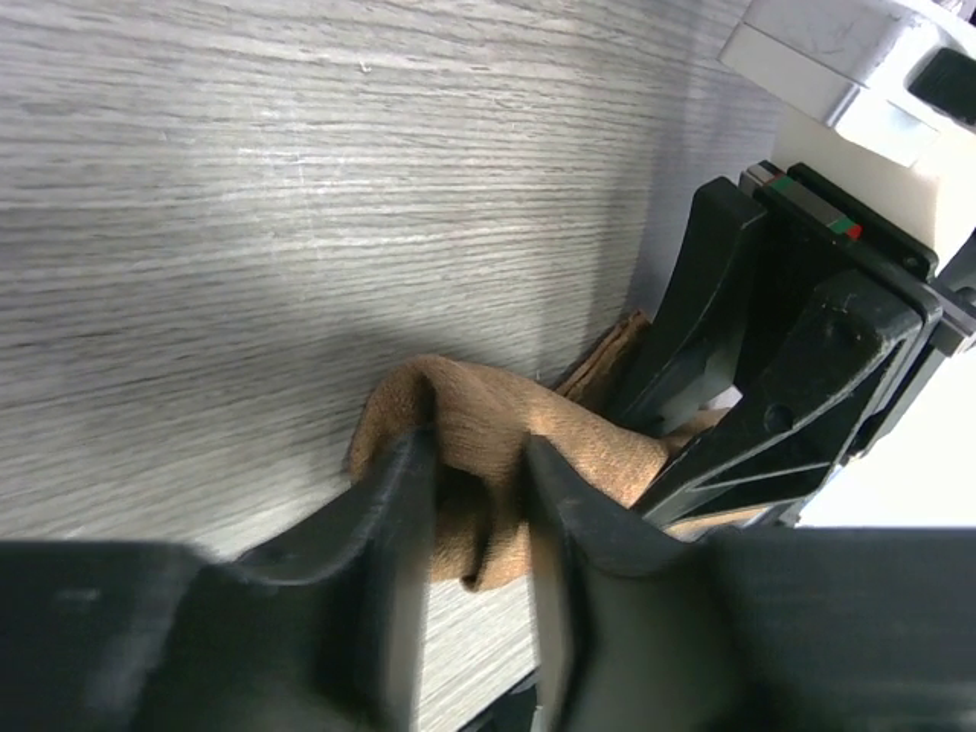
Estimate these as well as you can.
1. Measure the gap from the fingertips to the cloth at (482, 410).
Around 0.5 inches to the cloth at (482, 410).
